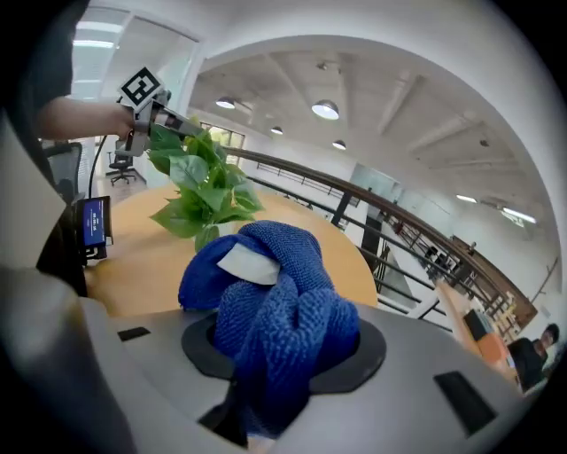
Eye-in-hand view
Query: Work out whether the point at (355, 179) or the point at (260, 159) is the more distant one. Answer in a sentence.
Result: The point at (355, 179) is the farther one.
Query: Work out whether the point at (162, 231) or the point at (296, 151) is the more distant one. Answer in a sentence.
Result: The point at (296, 151) is the farther one.
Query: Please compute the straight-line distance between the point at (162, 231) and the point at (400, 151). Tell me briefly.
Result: Looks like 7.32 meters.
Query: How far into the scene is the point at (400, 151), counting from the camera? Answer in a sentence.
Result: I'd estimate 4.16 meters.
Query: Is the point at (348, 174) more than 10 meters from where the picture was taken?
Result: Nope
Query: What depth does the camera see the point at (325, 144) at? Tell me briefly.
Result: Around 5.41 meters.
